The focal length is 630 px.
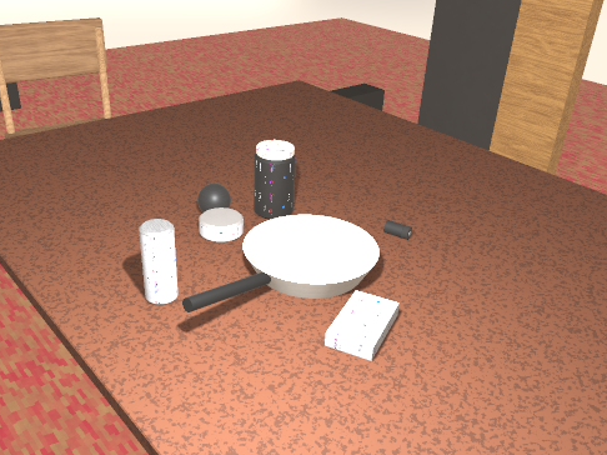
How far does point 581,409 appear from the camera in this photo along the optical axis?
2.803ft

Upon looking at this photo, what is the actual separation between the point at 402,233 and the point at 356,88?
1.759 m

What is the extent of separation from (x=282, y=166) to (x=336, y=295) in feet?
0.990

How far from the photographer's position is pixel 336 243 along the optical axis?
1199 mm

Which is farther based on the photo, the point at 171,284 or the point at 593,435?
the point at 171,284

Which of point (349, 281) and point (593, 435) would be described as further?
point (349, 281)

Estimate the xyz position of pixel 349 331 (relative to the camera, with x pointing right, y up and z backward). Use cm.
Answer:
(6.8, -15.5, -93.3)

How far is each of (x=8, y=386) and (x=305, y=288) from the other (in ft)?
4.180

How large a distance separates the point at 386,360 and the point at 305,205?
505 millimetres

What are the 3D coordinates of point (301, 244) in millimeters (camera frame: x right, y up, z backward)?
(-4, -32, -1196)

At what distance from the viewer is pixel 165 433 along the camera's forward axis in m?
0.775

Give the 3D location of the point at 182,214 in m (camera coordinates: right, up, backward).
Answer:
(-0.247, 0.027, -1.286)

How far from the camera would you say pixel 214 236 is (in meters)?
1.184

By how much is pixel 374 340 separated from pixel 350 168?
27.19 inches

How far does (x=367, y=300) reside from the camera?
1007mm

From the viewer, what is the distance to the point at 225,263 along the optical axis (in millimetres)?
1131

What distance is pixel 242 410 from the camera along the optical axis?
0.816m

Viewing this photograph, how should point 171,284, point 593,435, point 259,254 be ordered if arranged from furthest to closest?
point 259,254 > point 171,284 > point 593,435

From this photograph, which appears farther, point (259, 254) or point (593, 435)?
point (259, 254)

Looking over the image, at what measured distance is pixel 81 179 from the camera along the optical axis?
4.620 feet

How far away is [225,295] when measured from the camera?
3.114ft

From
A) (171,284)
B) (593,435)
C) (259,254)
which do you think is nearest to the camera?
(593,435)

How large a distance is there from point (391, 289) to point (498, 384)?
0.849ft
